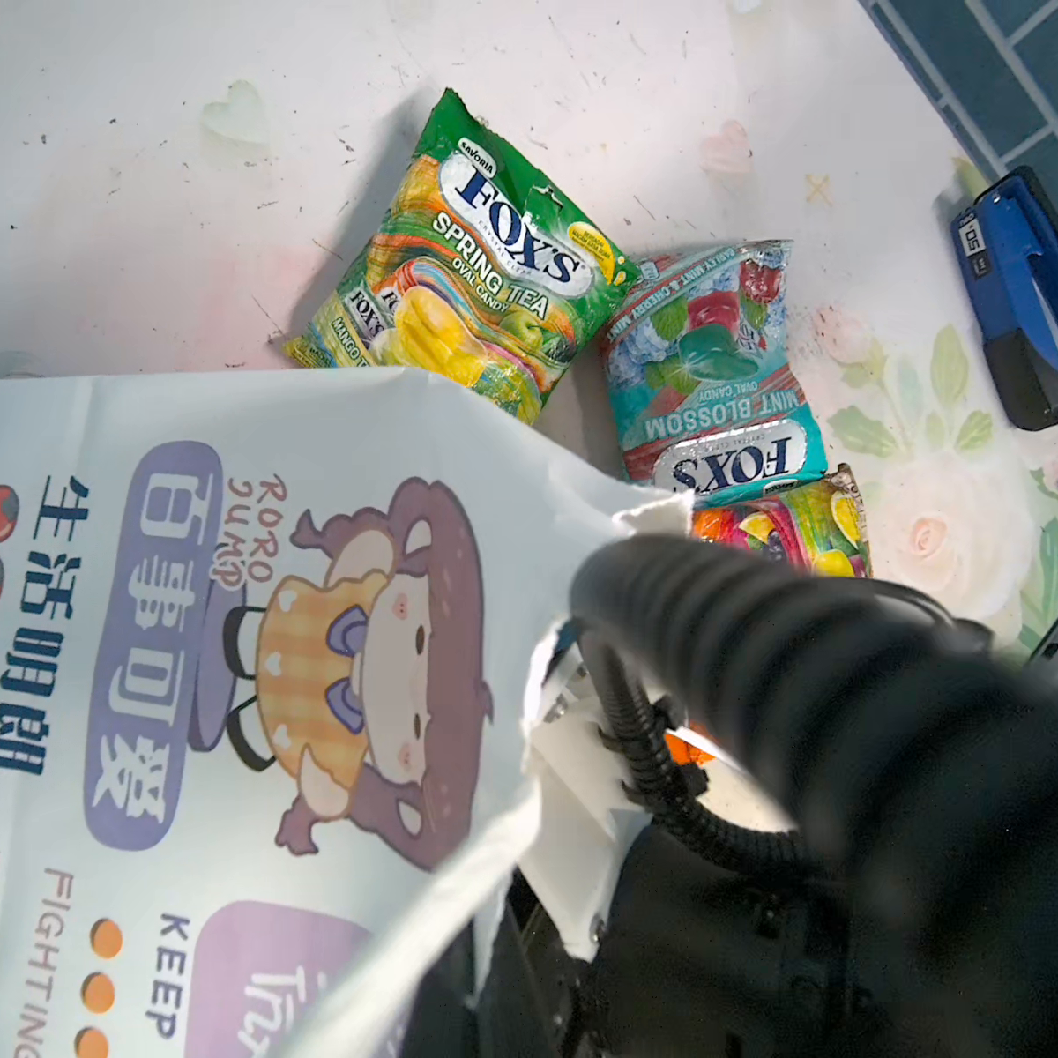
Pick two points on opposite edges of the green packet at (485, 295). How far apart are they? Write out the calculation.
Real size ≈ 11.3 cm
Edges: (379, 228), (575, 353)
Size in the image = √((575 - 379)² + (353 - 228)²) = 232 px
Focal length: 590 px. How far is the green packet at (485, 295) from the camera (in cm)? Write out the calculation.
Distance from the camera = focal length × real size / size in the image = 590 × 11.3 / 232 = 28.7 cm
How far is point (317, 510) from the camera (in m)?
0.132
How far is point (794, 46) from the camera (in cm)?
39.6
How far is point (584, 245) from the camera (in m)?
0.313
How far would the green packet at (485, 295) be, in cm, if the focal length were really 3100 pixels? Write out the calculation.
Distance from the camera = focal length × real size / size in the image = 3100 × 11.3 / 232 = 151.0 cm
